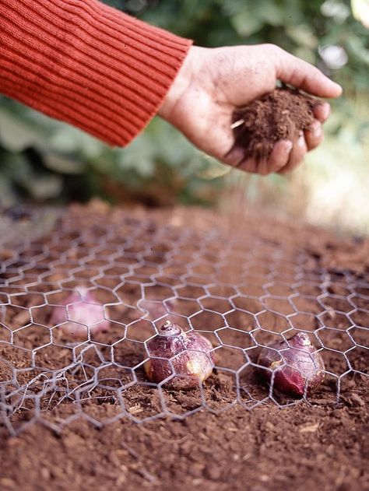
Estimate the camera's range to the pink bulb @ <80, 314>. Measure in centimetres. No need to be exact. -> 73 cm
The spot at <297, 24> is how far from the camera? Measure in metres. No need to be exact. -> 0.96 m
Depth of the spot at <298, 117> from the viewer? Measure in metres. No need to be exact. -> 0.76 m
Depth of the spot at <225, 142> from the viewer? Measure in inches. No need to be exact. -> 32 in
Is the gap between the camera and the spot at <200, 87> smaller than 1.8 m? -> yes
